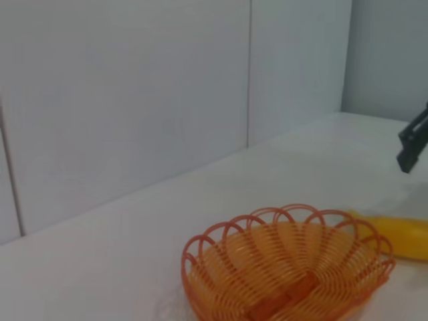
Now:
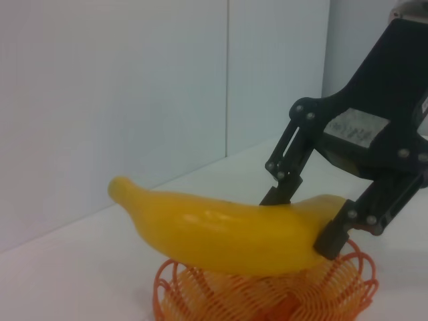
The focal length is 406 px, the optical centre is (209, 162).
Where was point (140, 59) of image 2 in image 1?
[166, 49]
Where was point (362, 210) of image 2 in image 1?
moved
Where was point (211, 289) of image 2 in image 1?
[234, 266]
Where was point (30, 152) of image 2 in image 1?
[64, 137]
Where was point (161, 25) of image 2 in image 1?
[187, 17]
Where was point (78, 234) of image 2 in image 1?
[107, 215]
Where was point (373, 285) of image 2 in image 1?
[390, 264]
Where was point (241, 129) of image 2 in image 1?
[262, 120]
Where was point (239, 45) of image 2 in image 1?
[262, 36]
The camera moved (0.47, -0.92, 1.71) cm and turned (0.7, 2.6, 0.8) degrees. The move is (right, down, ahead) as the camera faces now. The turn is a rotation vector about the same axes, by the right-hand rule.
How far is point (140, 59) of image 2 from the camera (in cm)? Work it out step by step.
In image 1: (166, 49)
Lens distortion: small
Without the rotation = (166, 49) rotated by (-0.7, -2.6, -0.8) degrees = (146, 54)
Disparity in x = 146 - 140 = 6 px, too small to triangulate
Estimated depth ≈ 48.3 cm
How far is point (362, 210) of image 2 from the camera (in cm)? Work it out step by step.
In image 1: it moved, so can't triangulate
Estimated depth ≈ 21.8 cm
